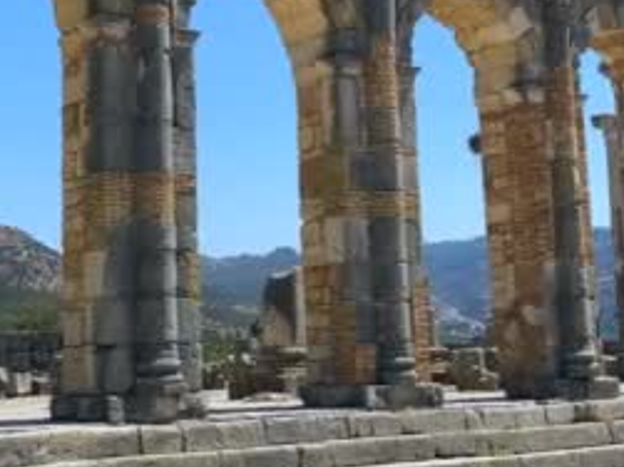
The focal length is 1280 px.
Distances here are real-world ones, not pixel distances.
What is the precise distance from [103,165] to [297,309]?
34.9 feet

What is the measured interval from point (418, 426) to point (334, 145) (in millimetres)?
2876

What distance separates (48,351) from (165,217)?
1632cm

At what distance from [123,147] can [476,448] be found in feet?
14.7

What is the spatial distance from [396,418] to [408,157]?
2828 millimetres

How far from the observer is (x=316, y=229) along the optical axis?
43.0ft

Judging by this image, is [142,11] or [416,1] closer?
[142,11]

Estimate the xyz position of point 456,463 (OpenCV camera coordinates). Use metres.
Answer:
(1.31, 2.11, 12.16)

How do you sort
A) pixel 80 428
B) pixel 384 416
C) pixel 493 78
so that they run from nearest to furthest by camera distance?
pixel 80 428 < pixel 384 416 < pixel 493 78

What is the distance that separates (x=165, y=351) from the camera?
11.1 metres

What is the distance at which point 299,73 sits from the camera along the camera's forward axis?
13.3m

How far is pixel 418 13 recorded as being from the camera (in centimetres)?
1381

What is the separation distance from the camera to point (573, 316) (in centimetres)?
1447

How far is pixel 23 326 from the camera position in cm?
4836

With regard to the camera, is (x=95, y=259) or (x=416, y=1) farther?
(x=416, y=1)

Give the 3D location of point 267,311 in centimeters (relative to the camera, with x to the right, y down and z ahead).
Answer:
(-76, 132, 2175)

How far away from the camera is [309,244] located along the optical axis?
1318 centimetres

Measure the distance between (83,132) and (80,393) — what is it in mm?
2294

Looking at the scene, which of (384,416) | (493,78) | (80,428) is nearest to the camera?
(80,428)

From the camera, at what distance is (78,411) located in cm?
1094

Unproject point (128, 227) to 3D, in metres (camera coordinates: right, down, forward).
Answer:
(-1.60, -0.05, 11.11)

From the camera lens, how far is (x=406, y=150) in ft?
44.4
